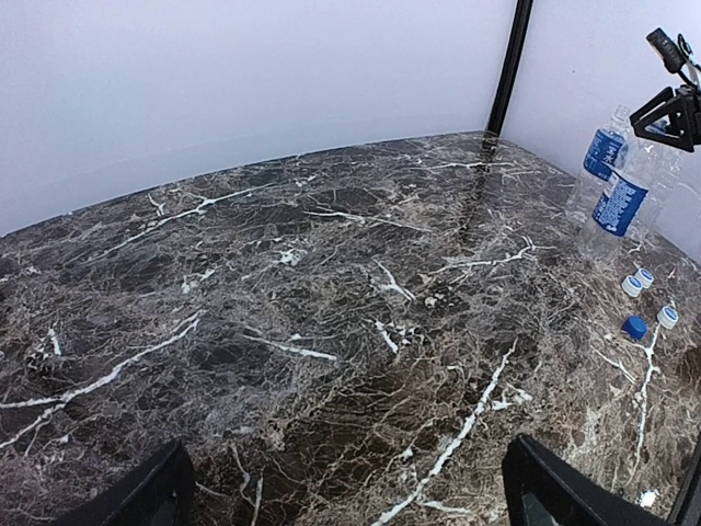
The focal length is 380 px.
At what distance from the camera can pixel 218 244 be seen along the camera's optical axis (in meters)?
0.416

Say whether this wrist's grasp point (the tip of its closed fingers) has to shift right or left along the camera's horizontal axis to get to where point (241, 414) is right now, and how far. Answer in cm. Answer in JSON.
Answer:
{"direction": "left", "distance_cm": 7.8}

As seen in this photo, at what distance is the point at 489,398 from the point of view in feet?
0.959

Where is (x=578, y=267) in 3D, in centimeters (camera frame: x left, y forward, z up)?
(-33.3, 45.6, -0.5)

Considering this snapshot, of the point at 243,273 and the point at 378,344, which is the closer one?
the point at 378,344

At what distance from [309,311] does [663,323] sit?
47.2cm

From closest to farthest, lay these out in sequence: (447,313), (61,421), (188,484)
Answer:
1. (188,484)
2. (61,421)
3. (447,313)

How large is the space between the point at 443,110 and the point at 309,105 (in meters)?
0.362

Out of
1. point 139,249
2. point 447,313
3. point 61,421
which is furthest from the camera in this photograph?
point 139,249

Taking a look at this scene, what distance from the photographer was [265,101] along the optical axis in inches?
22.21

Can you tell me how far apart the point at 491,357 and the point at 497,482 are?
12.4 cm

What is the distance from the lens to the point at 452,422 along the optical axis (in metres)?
0.273

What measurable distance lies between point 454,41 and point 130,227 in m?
0.729

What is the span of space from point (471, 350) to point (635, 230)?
0.521 metres

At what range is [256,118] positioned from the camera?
57.5 centimetres

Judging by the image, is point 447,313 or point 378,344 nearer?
point 378,344

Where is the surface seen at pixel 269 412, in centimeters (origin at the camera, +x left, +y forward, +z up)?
(5.4, 26.8, -11.3)

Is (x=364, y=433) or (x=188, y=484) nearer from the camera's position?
(x=188, y=484)

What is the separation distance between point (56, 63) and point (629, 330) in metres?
0.804

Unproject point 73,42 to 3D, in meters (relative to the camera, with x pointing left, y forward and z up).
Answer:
(0.348, 0.342, 0.289)

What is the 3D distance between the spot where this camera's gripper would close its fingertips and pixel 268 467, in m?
0.174

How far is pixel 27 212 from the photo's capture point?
1.391ft

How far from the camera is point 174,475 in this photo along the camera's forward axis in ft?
0.263

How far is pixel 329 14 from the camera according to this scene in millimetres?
526

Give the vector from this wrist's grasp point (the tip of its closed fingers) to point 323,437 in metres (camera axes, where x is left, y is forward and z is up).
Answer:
(0.016, 0.164, -0.073)

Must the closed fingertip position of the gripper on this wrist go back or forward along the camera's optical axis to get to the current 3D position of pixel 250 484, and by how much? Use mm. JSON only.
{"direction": "forward", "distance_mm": 129}

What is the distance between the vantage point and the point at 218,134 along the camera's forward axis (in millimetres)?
552
